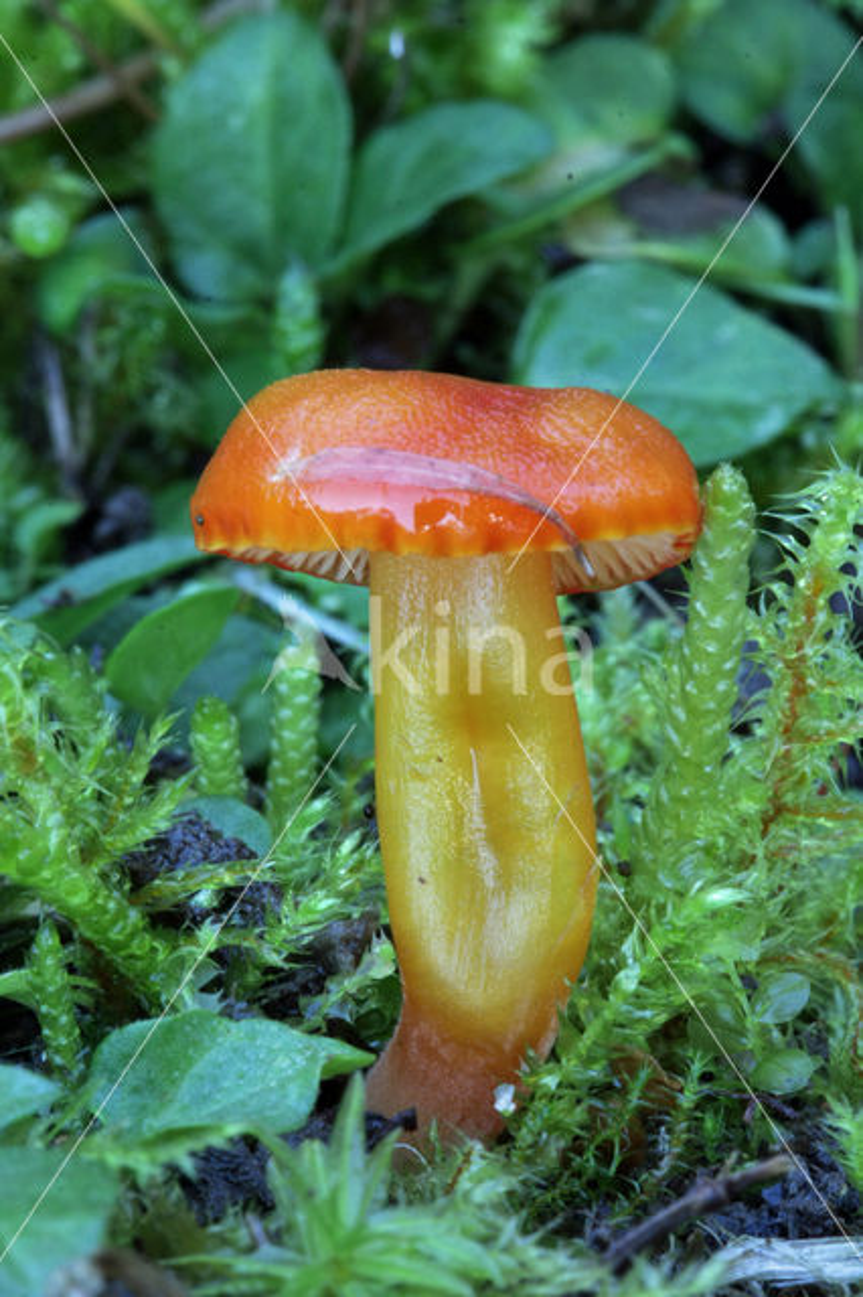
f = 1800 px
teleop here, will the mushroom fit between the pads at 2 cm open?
Nope
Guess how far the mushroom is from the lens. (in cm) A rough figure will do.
12 cm
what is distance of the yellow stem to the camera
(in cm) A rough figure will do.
12 cm
